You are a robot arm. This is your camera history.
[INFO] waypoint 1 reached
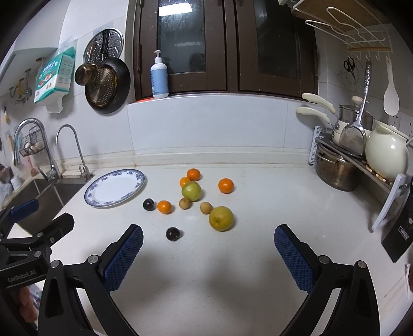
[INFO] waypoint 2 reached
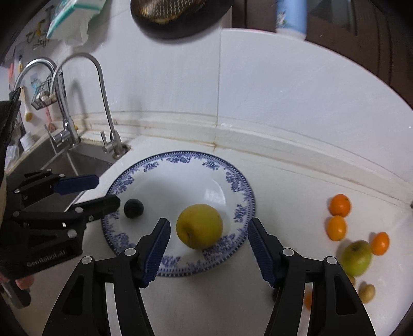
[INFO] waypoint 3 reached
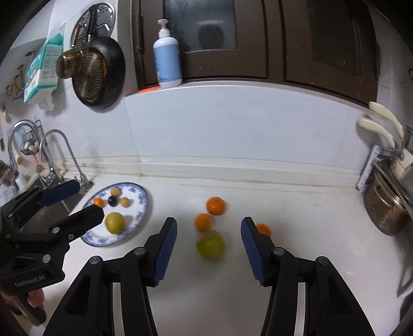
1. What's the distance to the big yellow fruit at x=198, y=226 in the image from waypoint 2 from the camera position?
5.8 inches
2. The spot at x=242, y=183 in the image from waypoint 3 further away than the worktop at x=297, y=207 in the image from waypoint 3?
yes
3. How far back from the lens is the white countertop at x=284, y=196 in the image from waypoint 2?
9.1 inches
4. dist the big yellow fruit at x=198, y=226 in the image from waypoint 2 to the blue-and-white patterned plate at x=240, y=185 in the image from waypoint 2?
4.2 inches
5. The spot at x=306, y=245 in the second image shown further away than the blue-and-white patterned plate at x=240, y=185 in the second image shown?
no
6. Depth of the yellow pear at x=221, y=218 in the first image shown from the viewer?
11.4 inches
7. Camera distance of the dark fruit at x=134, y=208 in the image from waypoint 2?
7.3 inches
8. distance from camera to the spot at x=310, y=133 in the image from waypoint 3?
12.6 inches
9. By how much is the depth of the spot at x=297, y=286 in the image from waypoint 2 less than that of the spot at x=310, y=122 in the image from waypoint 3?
10.1 inches
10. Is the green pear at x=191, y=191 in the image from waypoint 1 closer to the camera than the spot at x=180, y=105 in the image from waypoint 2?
no
